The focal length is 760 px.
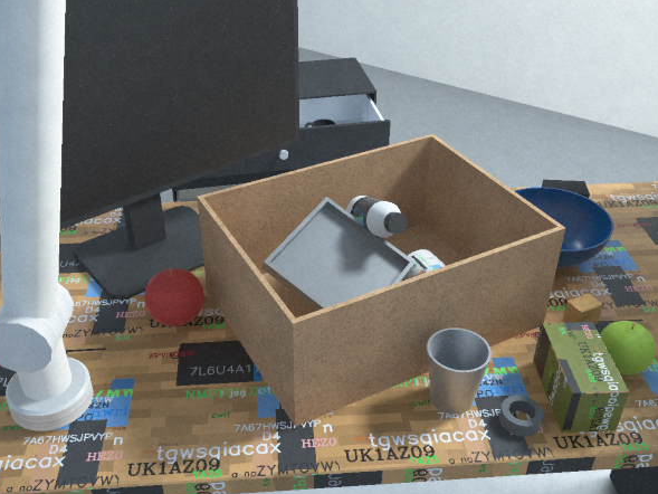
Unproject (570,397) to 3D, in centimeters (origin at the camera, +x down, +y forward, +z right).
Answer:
(17.8, 90.5, 28.6)

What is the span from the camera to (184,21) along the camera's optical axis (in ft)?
3.496

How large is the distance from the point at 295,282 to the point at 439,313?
0.642ft

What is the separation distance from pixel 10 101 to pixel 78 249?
558mm

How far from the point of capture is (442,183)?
121.4cm

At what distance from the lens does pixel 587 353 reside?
952mm

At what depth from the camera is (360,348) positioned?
0.922 metres

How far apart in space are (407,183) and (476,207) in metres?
0.133

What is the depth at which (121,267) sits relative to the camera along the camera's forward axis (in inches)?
46.49

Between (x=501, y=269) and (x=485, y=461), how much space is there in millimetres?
239

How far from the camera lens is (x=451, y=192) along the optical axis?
3.931ft

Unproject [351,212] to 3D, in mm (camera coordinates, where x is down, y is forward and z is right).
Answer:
(-50, 1114, 33)

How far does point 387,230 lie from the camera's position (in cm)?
105.5

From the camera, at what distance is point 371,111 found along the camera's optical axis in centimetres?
228.2

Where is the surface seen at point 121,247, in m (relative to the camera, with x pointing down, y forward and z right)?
(0.001, 1.224, -0.338)

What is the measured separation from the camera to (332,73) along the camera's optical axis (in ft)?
7.794

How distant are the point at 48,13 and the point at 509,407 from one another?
0.691 m
